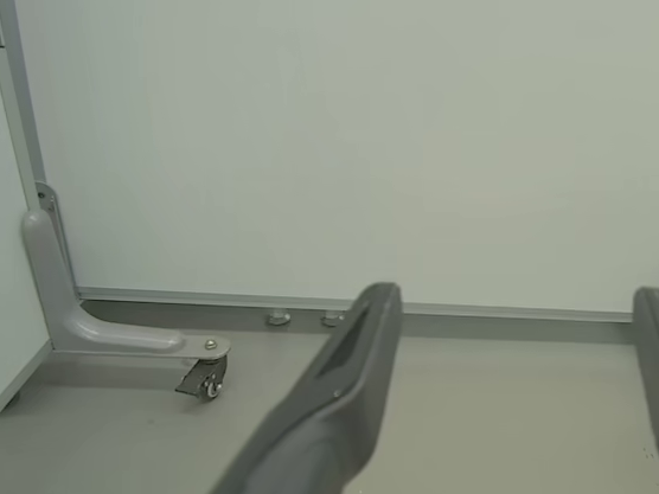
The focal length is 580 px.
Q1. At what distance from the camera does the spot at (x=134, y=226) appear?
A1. Roughly 90.8 centimeters.

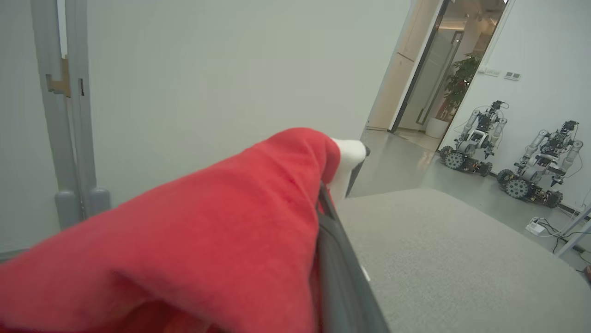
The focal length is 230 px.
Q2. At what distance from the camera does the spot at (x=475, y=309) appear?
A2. Roughly 33.1 centimeters.

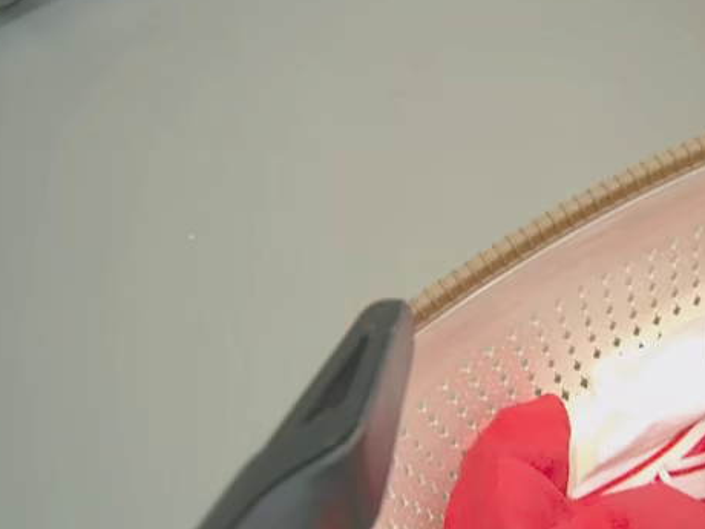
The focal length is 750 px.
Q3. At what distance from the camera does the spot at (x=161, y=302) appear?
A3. Roughly 55.6 centimeters.

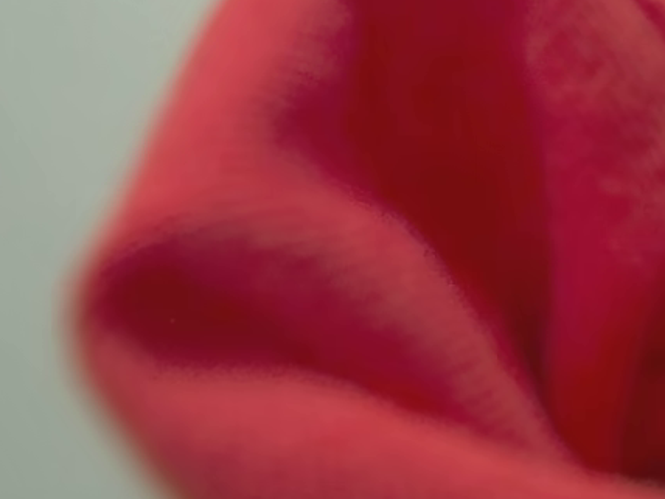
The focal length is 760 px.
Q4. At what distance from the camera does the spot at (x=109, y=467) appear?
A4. Roughly 83.7 centimeters.

